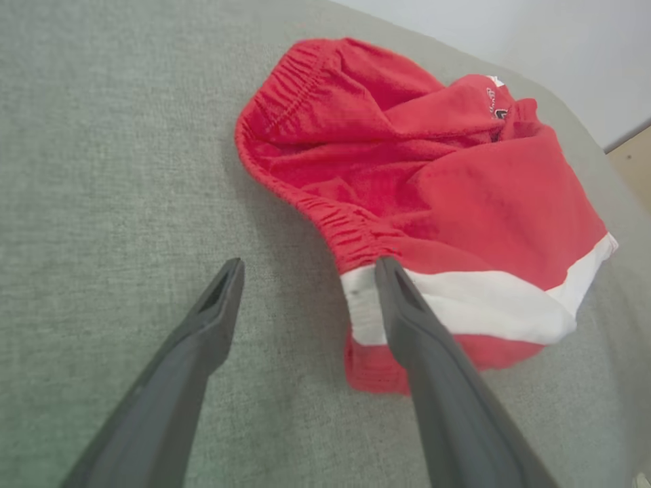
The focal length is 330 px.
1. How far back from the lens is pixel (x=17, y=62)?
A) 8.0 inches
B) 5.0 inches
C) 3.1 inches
B) 5.0 inches
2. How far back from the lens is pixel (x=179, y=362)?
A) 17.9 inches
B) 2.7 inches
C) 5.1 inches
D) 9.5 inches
B) 2.7 inches
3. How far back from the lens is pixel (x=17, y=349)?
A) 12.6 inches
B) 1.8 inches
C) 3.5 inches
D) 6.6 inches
C) 3.5 inches
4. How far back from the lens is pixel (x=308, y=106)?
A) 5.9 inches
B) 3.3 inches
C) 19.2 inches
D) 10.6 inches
A) 5.9 inches
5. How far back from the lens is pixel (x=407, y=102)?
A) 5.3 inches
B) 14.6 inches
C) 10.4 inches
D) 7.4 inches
D) 7.4 inches
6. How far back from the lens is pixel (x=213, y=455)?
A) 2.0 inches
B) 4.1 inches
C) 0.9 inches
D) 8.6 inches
B) 4.1 inches
